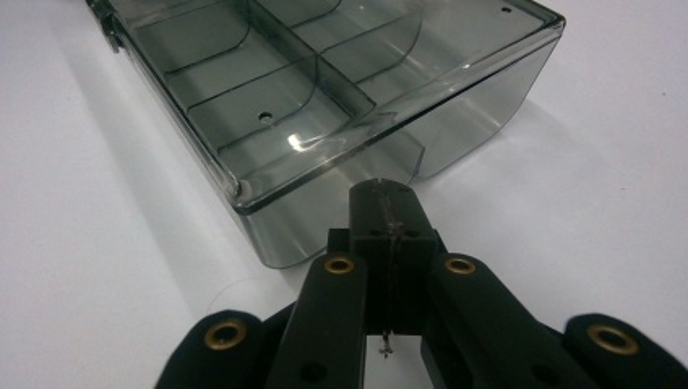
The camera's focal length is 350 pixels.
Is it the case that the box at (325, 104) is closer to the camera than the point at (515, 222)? Nope.
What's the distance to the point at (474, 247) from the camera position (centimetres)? 12.3 cm, roughly.
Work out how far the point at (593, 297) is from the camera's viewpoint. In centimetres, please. Maybe 11.4 cm.
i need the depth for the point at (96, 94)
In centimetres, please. 16.5 cm or so.
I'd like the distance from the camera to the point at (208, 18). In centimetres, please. Around 16.3 cm.
